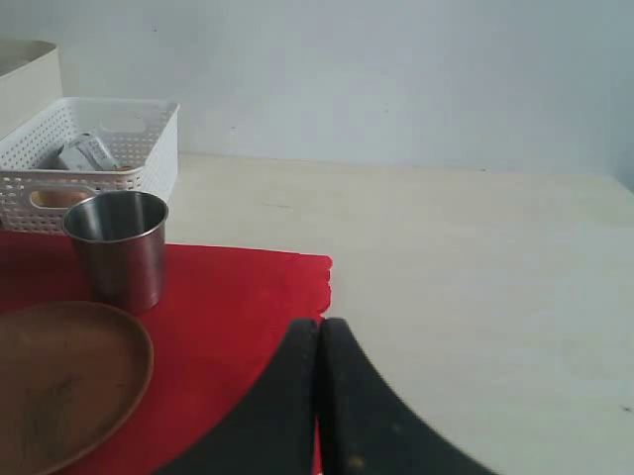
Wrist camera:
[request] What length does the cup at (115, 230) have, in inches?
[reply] 3.7 in.
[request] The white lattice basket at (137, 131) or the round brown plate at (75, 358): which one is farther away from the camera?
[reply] The white lattice basket.
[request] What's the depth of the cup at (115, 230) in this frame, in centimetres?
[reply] 41.8 cm.
